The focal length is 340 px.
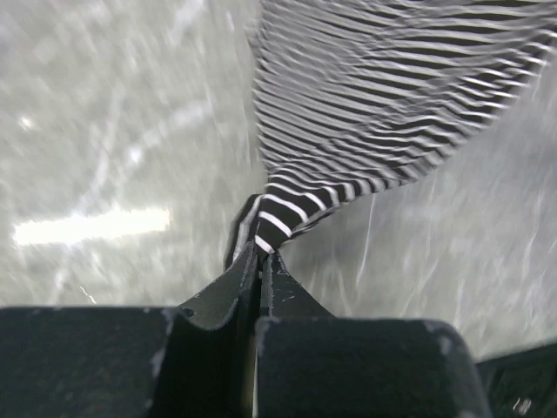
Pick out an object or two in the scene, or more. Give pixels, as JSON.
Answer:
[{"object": "striped cloth", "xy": [374, 104]}]

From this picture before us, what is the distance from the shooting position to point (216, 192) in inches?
13.62

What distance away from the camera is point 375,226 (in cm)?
38.2

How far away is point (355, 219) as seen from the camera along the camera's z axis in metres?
0.377

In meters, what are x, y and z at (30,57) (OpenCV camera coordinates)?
(-0.239, -0.148, 0.326)

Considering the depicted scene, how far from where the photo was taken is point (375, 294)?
36.7cm

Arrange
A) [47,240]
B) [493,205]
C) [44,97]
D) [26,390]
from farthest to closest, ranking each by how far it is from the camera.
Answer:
[493,205], [44,97], [47,240], [26,390]

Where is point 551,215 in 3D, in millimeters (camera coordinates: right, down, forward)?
(363, 6, 445)

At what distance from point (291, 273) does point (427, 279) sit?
16.1 centimetres

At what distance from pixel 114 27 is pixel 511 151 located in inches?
19.84

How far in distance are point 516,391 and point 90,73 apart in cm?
56.8

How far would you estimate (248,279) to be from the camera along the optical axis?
102 mm

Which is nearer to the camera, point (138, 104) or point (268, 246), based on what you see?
point (268, 246)

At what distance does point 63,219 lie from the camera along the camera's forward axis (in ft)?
1.013

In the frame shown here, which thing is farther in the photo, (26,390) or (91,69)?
(91,69)

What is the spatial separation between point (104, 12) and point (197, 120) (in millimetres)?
149

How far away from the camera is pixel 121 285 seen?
31.0cm

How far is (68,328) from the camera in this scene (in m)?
0.033
